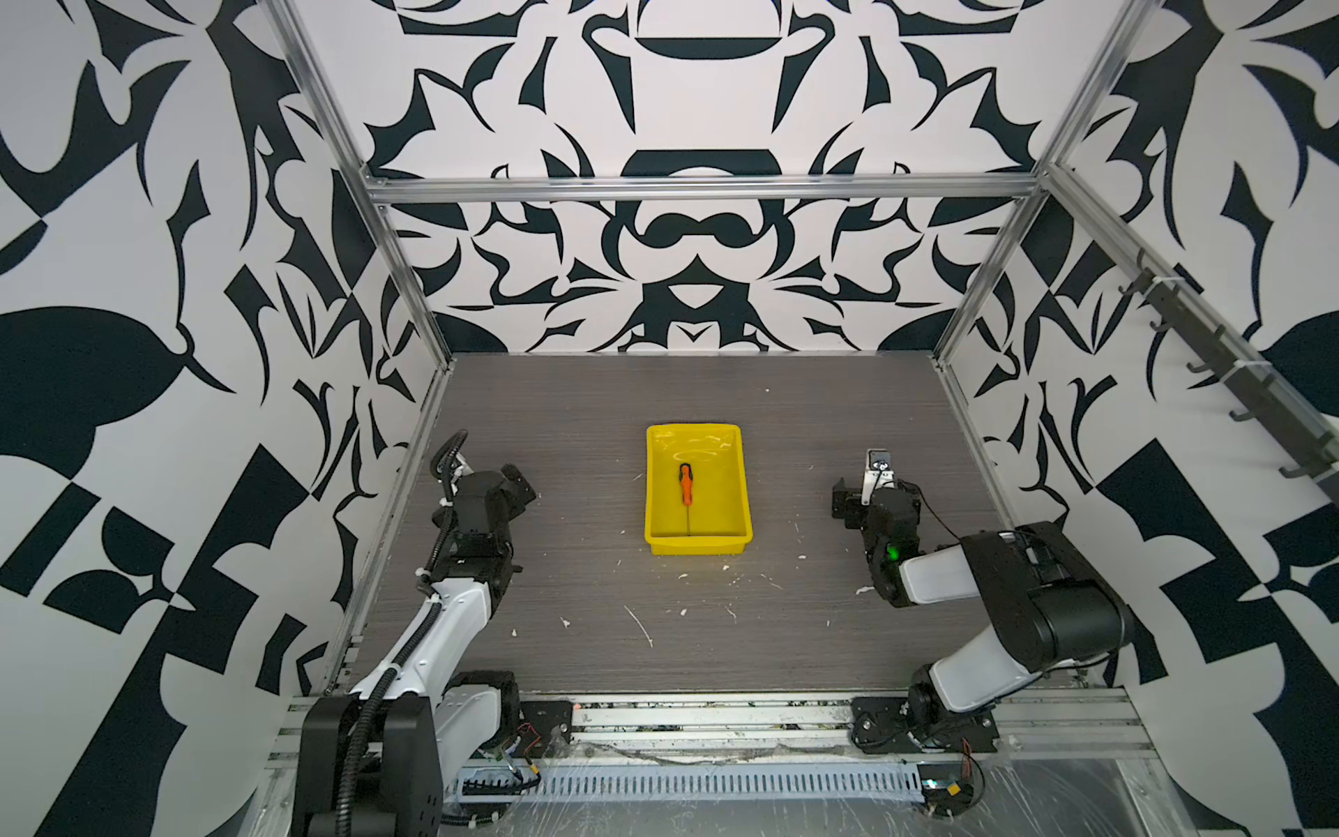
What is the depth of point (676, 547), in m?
0.902
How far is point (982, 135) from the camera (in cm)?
90.0
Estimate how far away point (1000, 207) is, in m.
1.006
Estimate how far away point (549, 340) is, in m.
1.249
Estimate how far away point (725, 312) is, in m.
1.190
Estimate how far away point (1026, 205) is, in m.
0.968
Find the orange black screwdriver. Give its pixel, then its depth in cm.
(685, 472), 100.1 cm
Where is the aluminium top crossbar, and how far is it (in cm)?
(507, 188), 95.5 cm
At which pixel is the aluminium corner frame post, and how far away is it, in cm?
(325, 95), 82.4 cm
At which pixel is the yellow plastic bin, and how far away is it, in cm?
(719, 524), 96.7 cm
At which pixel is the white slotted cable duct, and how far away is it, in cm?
(550, 783), 71.5 cm
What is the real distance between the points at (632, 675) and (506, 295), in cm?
79.7
